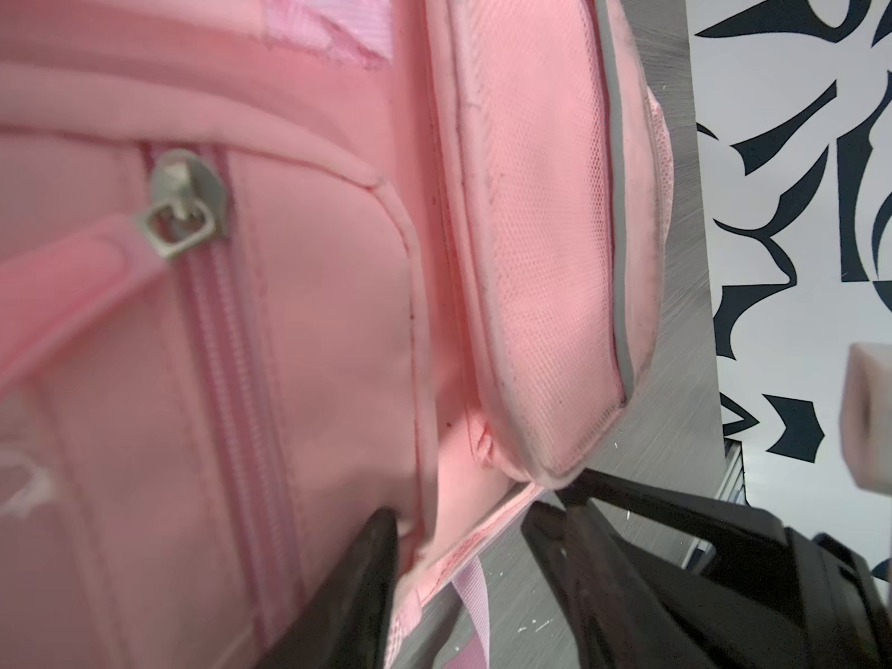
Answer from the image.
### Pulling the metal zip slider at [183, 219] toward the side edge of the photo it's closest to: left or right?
Left.

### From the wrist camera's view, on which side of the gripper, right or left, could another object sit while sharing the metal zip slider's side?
Left.

